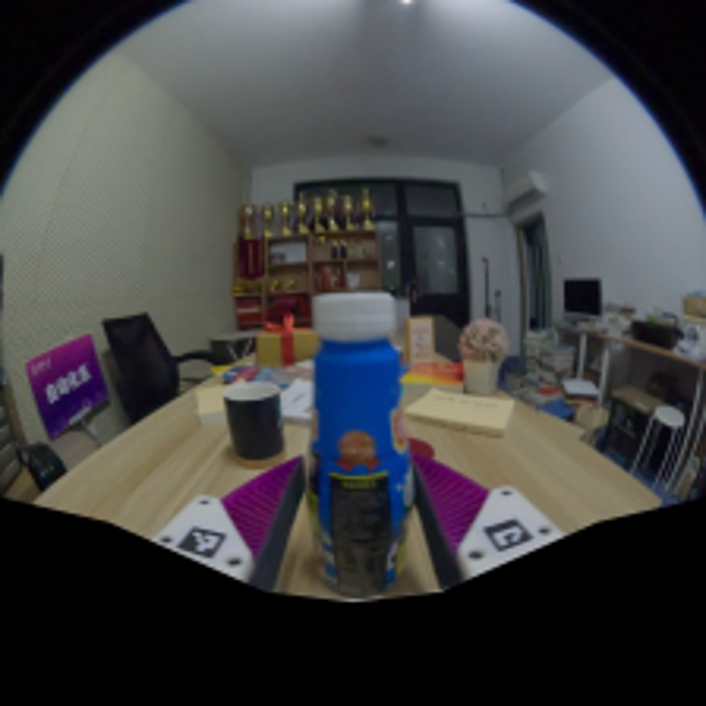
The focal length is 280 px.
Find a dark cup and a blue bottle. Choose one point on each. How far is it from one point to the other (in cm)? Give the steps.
Dark cup: at (253, 411), depth ≈ 32.6 cm
Blue bottle: at (357, 490), depth ≈ 11.9 cm
Offset across the image ≈ 12.9 cm
Depth offset = 32.6 − 11.9 = 20.7 cm
Straight-line distance = √(offset across the image² + depth offset²) = √(12.9² + 20.7²) = 24.4 cm
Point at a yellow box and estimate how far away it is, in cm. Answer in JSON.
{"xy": [269, 348], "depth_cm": 85.3}
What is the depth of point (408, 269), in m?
3.436
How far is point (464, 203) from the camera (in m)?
3.264
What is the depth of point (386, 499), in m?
0.120
